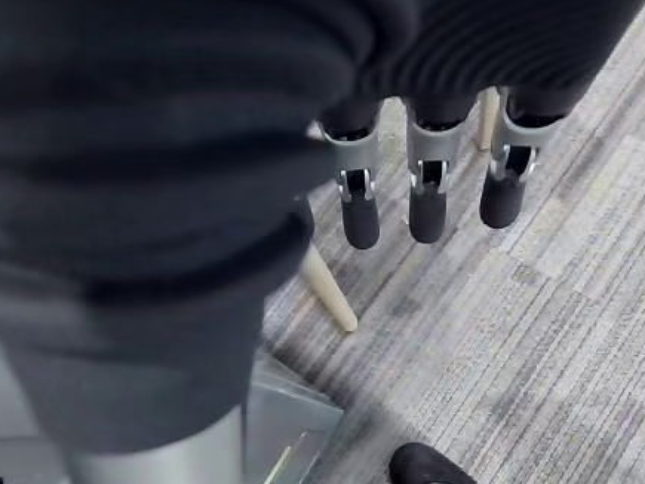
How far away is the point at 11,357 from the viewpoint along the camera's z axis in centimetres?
6.4

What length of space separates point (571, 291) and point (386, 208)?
250 mm

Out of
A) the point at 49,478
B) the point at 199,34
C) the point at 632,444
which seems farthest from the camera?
the point at 632,444

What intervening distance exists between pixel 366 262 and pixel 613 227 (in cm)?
29.7

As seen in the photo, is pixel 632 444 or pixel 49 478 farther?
pixel 632 444

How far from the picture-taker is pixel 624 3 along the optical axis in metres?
0.073

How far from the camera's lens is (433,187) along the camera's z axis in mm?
171

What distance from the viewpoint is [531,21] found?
74 mm

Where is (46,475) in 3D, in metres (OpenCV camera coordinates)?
(-0.116, 0.099, 0.194)

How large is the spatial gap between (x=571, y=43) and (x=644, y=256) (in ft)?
1.839

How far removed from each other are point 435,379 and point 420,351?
0.037 metres

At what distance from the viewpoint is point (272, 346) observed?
1.918ft

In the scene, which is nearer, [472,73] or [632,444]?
[472,73]

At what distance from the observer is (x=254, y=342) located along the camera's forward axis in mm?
73

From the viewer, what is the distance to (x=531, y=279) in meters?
0.546

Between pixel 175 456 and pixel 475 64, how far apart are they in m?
0.081

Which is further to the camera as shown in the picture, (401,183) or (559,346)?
(401,183)

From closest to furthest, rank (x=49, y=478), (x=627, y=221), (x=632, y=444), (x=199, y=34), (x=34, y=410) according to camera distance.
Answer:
1. (x=199, y=34)
2. (x=34, y=410)
3. (x=49, y=478)
4. (x=632, y=444)
5. (x=627, y=221)

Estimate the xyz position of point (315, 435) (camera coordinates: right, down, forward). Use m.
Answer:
(-0.008, 0.193, 0.448)

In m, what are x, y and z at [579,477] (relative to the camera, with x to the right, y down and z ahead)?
(0.269, 0.246, 0.452)

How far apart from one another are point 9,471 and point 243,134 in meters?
0.194

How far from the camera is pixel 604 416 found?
1.543 feet

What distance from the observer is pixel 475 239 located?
0.584 m
